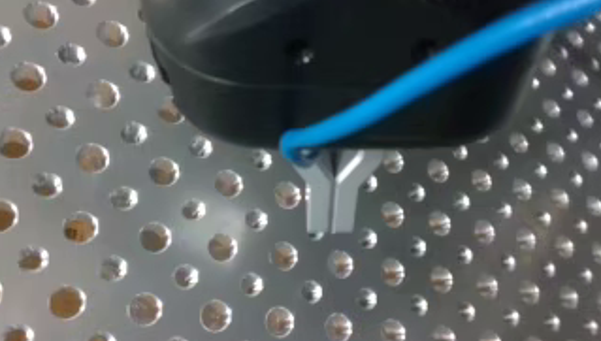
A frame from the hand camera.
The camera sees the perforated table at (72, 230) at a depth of 154 millimeters.
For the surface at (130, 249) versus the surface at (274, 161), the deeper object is the surface at (274, 161).
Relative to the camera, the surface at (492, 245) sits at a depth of 214 millimeters.
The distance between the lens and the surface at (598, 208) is 245 millimeters.
